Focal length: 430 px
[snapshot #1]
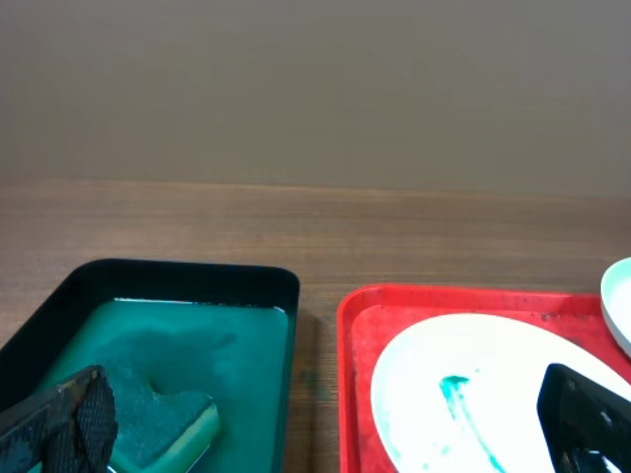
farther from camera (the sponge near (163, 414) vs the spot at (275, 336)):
The spot at (275, 336).
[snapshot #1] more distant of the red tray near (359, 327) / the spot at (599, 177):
The spot at (599, 177).
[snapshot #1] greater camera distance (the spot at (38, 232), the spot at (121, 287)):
The spot at (38, 232).
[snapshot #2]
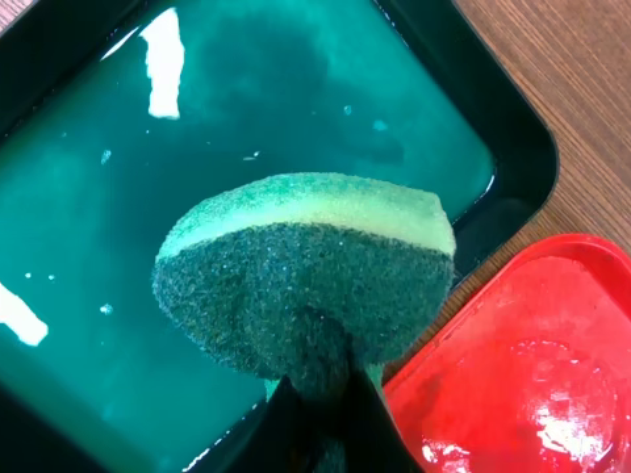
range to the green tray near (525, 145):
7.4 inches.
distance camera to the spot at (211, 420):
8.6 inches.
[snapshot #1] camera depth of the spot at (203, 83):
21.6 inches.
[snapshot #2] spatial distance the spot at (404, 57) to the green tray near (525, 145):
2.8 inches.
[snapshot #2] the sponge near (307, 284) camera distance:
3.0 inches.
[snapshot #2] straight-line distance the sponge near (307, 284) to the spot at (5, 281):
7.4 inches.
